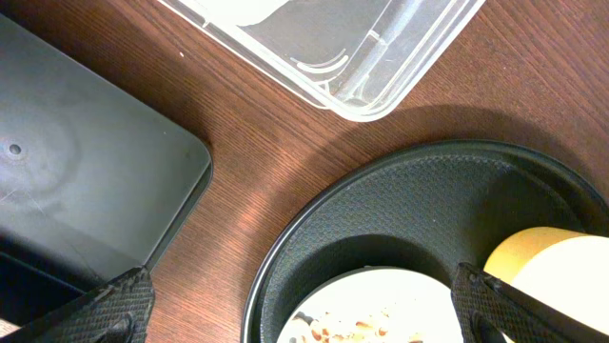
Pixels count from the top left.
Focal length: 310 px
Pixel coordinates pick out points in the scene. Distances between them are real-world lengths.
I'm wondering how far pixel <233, 122> is from pixel <305, 274>. -> 14.6 centimetres.
how far away is pixel <367, 59> from the camera in this shot -> 23.8 centimetres.
If I'm looking through this camera, how far away is pixel <47, 224>? -> 24.6 centimetres.
How do pixel <39, 74> and pixel <407, 83> compare, which is closer to the camera? -> Pixel <407, 83>.
how far away is pixel <573, 209> from the camera in this shot -> 28.2 centimetres.
